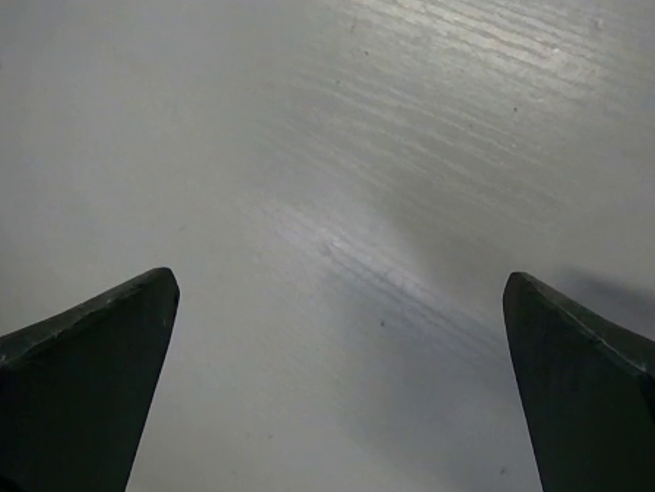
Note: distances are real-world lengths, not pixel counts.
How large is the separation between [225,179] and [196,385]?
0.090 m

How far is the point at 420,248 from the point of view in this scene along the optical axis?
0.184 meters

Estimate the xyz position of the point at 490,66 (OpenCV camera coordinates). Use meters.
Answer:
(0.048, -0.052, 0.162)

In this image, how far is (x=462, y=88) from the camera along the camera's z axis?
167 mm

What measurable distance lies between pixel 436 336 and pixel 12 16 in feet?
0.796

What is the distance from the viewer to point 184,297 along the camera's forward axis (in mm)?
242

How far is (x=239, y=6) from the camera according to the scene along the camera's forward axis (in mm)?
203

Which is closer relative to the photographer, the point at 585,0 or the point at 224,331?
the point at 585,0

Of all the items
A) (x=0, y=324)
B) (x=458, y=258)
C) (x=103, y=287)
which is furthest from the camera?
(x=0, y=324)

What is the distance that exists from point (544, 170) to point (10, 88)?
250mm

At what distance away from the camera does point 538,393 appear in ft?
0.393

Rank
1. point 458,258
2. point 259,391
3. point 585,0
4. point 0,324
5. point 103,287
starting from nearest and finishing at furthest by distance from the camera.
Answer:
point 585,0, point 458,258, point 259,391, point 103,287, point 0,324

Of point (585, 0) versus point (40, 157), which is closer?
point (585, 0)

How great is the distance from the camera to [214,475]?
0.252m

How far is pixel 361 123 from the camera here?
186mm

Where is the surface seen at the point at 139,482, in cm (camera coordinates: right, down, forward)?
(-8.8, 11.0, 27.9)

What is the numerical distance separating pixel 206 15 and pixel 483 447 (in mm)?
180

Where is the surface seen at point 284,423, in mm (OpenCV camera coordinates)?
(-16, 68, 227)

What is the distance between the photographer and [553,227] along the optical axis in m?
0.161

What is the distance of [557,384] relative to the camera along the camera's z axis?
0.108 metres

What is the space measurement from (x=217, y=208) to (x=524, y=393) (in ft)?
0.450

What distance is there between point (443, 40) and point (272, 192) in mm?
81

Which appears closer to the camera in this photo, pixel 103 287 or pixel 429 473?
pixel 429 473
